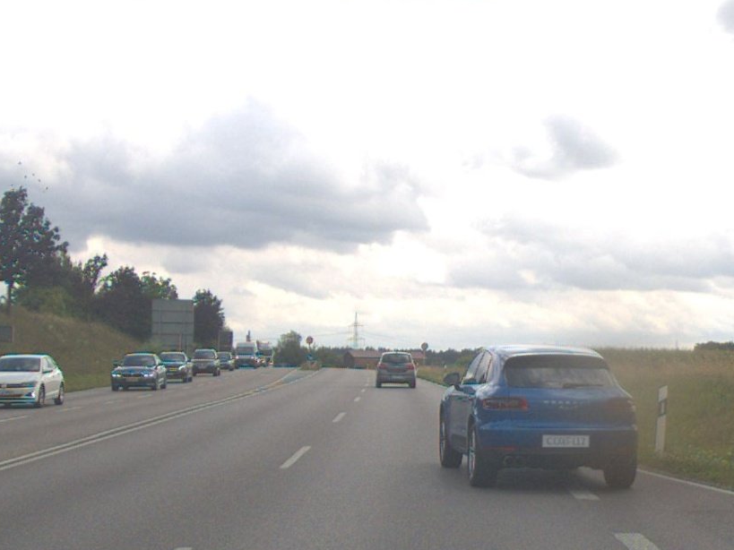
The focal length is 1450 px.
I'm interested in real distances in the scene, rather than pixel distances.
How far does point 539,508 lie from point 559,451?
1361 millimetres

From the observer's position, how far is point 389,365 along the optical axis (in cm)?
6087

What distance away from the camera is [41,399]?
41020 mm

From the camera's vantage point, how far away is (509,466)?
15563 millimetres

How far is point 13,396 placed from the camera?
134 feet

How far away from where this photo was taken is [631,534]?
476 inches

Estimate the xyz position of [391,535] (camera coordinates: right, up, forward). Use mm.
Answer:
(201, -2067, 12001)

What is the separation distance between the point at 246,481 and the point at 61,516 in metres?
3.49

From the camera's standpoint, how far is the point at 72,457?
21248mm

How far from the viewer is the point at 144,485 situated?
54.9 ft

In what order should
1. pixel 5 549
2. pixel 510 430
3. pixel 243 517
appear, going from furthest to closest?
pixel 510 430 → pixel 243 517 → pixel 5 549

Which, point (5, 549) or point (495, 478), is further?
point (495, 478)

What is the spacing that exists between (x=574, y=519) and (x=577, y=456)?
2185 millimetres

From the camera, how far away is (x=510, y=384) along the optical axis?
15803 millimetres

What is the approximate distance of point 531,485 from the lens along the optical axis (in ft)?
54.7

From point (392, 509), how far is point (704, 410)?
52.4 feet

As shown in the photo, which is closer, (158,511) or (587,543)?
(587,543)

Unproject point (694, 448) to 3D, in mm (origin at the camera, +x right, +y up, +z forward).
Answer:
(5541, -2800, 24134)

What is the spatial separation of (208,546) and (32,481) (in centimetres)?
672

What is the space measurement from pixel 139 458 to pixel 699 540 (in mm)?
10917

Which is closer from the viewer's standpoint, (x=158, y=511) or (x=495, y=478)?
(x=158, y=511)

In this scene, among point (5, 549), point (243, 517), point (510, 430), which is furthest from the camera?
point (510, 430)

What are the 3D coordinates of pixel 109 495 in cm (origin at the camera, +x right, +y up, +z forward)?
(-274, -226, 1561)
